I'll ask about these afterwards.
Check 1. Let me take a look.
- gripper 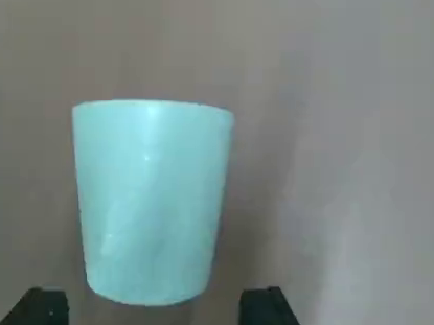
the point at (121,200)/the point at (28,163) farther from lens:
The point at (28,163)
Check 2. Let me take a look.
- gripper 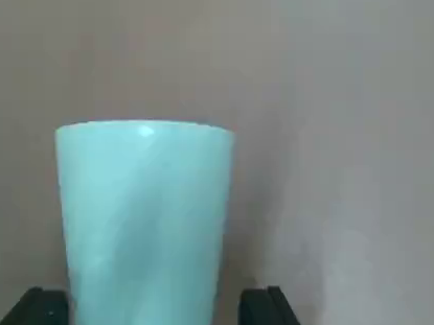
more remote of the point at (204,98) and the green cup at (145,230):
The point at (204,98)
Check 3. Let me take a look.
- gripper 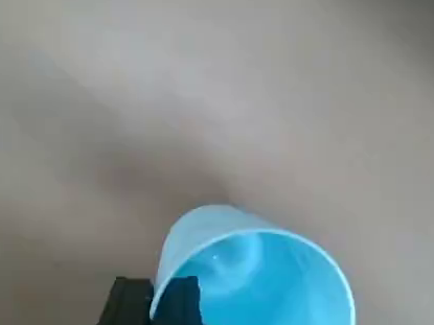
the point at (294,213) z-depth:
12 inches
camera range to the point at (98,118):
12 inches
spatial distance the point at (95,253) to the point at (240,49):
7 inches
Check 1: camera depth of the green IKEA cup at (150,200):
6 inches
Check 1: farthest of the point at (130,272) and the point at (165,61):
The point at (165,61)
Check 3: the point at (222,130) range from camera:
12 inches
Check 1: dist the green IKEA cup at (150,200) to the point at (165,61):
4 inches
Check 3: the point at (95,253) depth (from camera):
12 inches
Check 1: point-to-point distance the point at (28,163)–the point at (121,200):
4 inches
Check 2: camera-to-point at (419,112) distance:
8 inches
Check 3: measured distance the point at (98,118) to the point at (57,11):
3 inches
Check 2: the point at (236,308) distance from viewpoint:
8 inches
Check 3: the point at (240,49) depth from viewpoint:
12 inches
